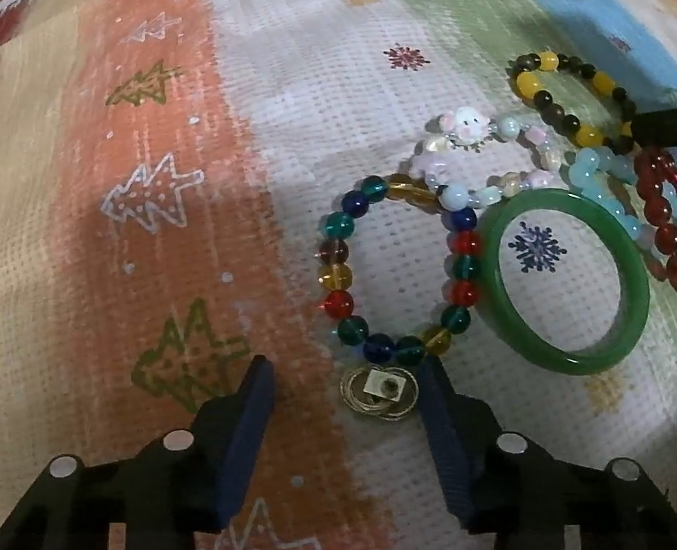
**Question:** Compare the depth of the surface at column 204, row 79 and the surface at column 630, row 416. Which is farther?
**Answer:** The surface at column 204, row 79.

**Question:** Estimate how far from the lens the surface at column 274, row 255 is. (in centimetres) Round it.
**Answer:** 14 cm.

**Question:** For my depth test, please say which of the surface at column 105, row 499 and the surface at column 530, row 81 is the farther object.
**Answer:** The surface at column 530, row 81.

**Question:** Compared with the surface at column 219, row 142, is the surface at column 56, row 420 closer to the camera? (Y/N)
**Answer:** Y.

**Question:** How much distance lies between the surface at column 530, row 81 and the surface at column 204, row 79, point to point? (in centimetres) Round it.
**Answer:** 17 cm.

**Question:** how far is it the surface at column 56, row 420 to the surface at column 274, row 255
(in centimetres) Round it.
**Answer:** 10 cm.

